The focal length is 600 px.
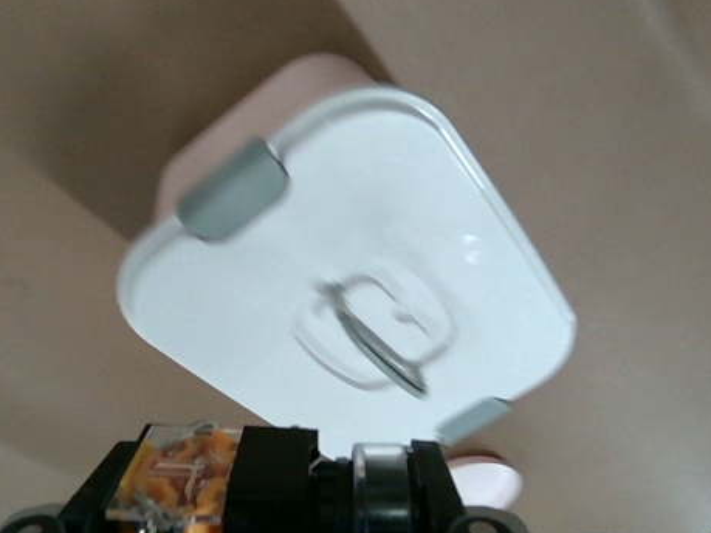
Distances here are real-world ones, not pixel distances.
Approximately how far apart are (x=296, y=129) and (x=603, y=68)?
32.5cm

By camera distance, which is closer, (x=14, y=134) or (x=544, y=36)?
(x=14, y=134)

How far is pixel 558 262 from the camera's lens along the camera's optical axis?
2.142 feet

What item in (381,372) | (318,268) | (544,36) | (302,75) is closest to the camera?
(318,268)

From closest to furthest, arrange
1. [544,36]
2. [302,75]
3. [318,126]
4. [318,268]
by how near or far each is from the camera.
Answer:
[318,126]
[318,268]
[302,75]
[544,36]

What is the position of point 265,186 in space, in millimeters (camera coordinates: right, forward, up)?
(-49, 326, 44)

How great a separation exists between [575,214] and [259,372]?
0.368 meters

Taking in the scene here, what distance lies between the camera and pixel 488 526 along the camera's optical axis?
11.4 centimetres

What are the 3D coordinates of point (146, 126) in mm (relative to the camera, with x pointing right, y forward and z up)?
(-161, 451, 108)

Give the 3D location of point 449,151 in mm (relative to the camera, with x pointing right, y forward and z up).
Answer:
(54, 351, 67)

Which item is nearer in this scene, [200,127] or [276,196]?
[276,196]

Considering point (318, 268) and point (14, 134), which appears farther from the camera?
point (14, 134)

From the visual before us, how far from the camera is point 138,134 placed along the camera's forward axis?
452 mm

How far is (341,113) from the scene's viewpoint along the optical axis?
1.049ft

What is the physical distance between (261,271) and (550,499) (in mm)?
818

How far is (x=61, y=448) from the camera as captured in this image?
2.123ft

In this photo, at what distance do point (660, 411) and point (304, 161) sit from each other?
2.588ft

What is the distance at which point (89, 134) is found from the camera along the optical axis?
44.2 cm

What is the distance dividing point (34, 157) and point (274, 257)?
8.89 inches

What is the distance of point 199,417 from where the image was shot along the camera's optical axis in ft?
2.194

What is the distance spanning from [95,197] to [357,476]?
41.8cm

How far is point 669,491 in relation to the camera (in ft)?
3.545

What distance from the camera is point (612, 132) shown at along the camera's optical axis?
0.563 metres
